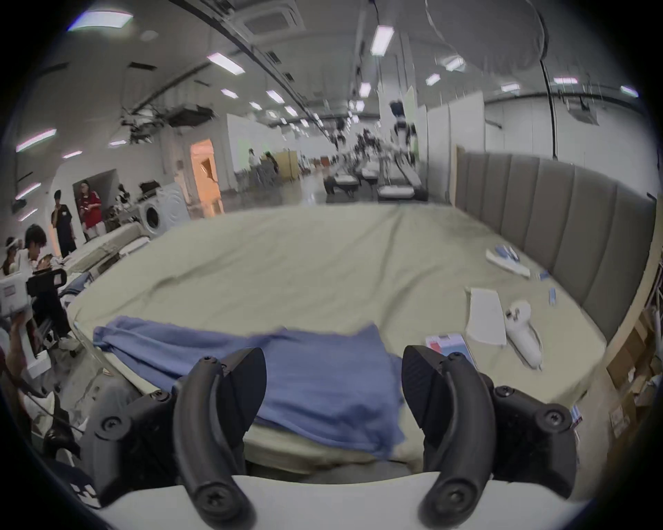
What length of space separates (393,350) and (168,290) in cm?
62.3

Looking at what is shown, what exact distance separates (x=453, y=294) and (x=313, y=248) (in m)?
0.438

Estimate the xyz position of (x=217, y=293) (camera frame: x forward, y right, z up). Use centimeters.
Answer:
(44.8, -29.3, -7.2)

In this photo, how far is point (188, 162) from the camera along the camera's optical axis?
5808mm

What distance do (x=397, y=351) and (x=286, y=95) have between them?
351.85 inches

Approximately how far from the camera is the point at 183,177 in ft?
19.489

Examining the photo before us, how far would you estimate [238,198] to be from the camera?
18.229ft

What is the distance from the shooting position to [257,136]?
6.369 meters

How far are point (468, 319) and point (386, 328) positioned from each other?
17.0 centimetres

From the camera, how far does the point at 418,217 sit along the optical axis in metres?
0.878

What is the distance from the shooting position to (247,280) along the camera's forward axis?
1.627 ft

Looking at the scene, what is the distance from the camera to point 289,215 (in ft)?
3.397

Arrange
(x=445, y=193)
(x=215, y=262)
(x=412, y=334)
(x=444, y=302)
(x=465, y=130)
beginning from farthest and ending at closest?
(x=445, y=193)
(x=465, y=130)
(x=215, y=262)
(x=444, y=302)
(x=412, y=334)

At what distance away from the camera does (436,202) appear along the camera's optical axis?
3.121 m

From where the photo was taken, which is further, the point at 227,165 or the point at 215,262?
the point at 227,165

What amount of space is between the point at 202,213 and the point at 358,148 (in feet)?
14.094

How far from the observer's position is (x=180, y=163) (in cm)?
560.6

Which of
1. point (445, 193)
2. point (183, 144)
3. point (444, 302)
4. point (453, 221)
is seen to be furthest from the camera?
point (183, 144)

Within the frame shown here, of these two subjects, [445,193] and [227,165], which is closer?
[445,193]

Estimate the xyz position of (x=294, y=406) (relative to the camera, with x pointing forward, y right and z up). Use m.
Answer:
(0.195, -0.044, -0.171)

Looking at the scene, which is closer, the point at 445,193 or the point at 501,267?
the point at 501,267

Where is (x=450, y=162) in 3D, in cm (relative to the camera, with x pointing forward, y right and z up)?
(268.3, 205.4, 178.1)

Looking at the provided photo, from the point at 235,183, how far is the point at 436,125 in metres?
6.740
